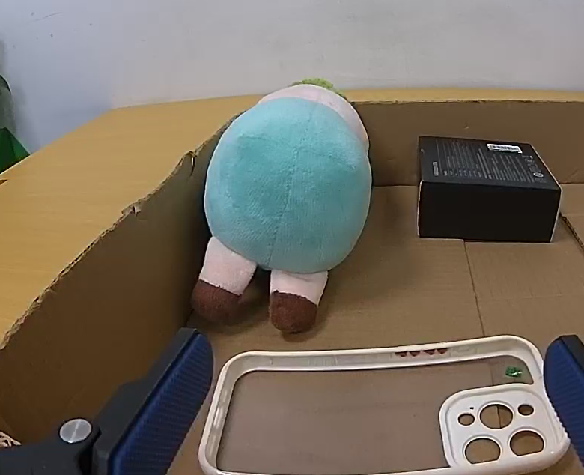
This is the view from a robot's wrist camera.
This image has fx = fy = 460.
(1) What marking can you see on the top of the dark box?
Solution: It has small pale printed text and a white label on top.
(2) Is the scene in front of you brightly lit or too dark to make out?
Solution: Well lit, easy to make out
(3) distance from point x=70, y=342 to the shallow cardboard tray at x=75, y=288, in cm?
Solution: 2.2
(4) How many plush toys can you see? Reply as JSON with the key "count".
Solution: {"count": 1}
